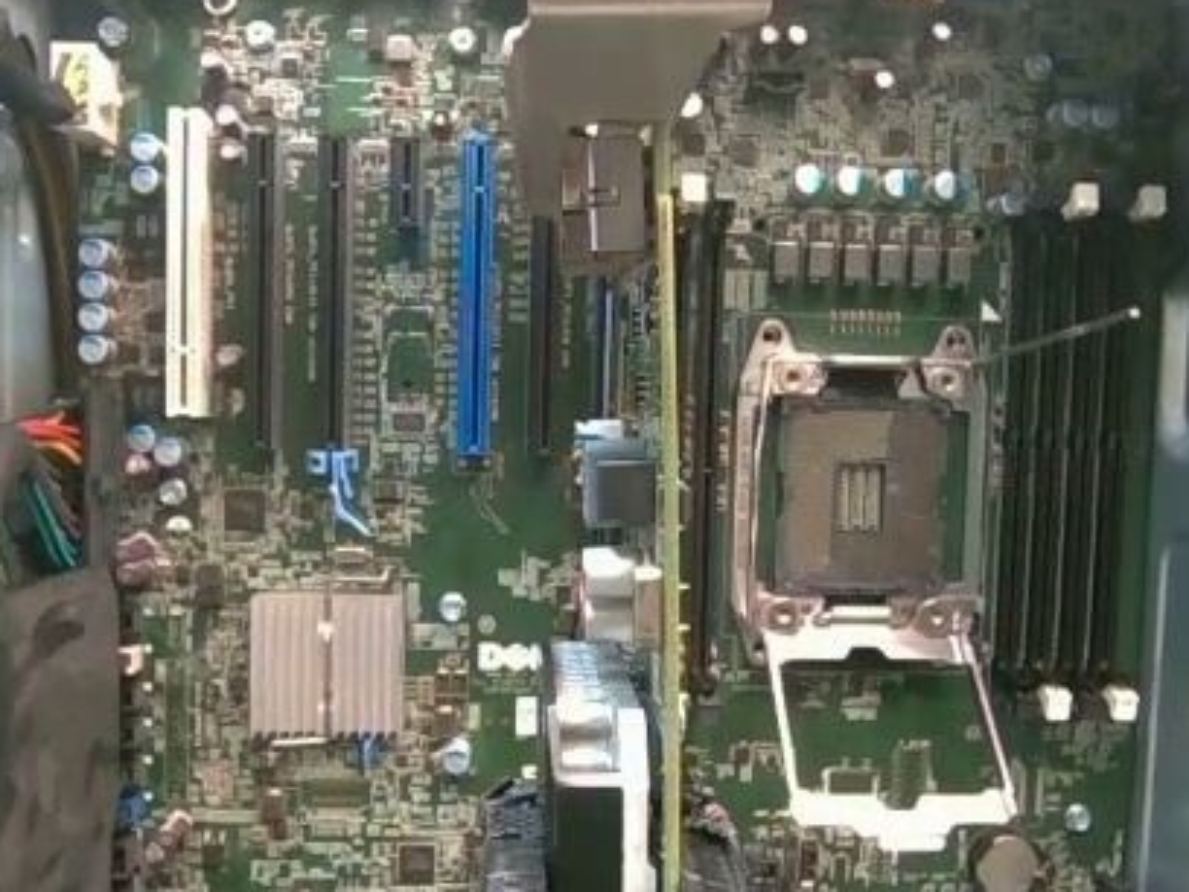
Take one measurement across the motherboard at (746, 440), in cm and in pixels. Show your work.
Actual size ≈ 30.3 cm
Edge pixels: (126, 430), (1143, 447)
Size in the image = √((1143 − 126)² + (447 − 430)²) = 1017 px
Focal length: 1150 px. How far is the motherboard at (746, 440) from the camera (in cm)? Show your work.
Depth = focal length × actual size / size in the image = 1150 × 30.3 / 1017 = 34.3 cm
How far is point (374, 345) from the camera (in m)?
0.34
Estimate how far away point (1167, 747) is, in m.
0.34
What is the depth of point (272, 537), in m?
0.34
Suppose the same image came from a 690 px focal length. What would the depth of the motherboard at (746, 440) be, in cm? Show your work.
Depth = focal length × actual size / size in the image = 690 × 30.3 / 1017 = 20.6 cm
